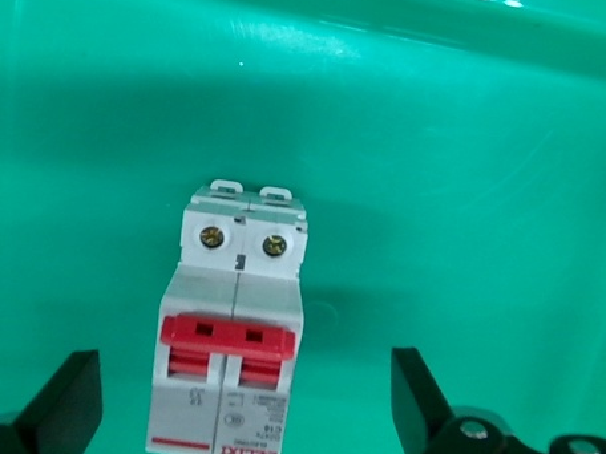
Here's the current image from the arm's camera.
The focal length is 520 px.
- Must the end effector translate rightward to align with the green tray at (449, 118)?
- yes
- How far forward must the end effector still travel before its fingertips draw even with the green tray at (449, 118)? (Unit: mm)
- 26 millimetres forward.
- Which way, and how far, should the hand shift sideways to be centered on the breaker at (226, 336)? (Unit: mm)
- Looks like 2 millimetres to the left.
